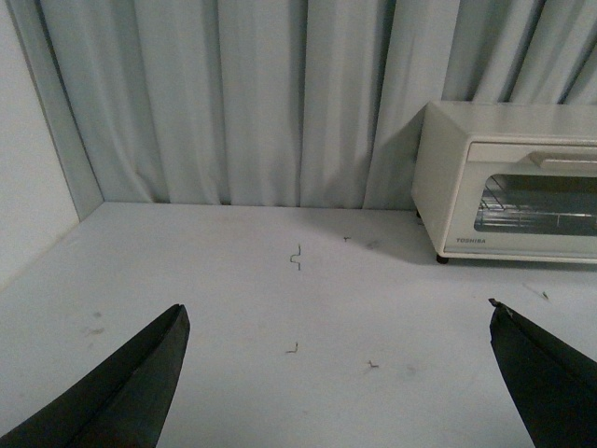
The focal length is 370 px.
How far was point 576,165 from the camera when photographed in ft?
1.394

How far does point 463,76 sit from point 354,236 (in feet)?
0.978

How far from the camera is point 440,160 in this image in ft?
1.703

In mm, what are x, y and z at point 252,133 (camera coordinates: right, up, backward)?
(-75, 158, -610)

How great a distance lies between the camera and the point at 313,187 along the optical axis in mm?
660

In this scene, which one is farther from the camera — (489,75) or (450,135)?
(489,75)

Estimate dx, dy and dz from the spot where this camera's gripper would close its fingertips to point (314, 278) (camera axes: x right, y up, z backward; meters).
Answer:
(0.014, -0.047, -0.421)

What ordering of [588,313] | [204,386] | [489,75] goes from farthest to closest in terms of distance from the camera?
[489,75] → [588,313] → [204,386]

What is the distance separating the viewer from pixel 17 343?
0.414 m

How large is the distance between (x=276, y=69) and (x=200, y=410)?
0.464 metres

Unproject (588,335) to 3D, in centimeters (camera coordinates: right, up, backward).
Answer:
(34.3, -12.5, -43.7)

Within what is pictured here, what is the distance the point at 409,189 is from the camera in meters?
0.657

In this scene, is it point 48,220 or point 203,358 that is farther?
point 48,220

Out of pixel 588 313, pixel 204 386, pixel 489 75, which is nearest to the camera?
pixel 204 386

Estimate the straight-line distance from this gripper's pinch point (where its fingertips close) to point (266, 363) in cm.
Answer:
32.4

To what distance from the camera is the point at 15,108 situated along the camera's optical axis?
0.504 m

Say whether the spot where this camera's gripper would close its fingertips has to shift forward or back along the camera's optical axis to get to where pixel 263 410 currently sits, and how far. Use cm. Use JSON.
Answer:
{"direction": "forward", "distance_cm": 24.9}

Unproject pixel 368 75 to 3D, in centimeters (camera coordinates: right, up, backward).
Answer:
(10.6, 23.3, -55.9)

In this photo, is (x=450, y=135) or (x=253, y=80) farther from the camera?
(x=253, y=80)

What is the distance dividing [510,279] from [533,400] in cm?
51.0

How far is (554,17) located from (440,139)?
0.740 feet

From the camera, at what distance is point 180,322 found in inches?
3.73

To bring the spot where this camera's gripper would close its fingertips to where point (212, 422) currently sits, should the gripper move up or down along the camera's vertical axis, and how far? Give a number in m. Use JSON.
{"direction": "down", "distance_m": 0.155}

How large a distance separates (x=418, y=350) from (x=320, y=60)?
415mm

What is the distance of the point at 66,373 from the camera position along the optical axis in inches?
15.03

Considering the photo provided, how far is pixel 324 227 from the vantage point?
0.644m

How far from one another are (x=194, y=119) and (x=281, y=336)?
1.226 feet
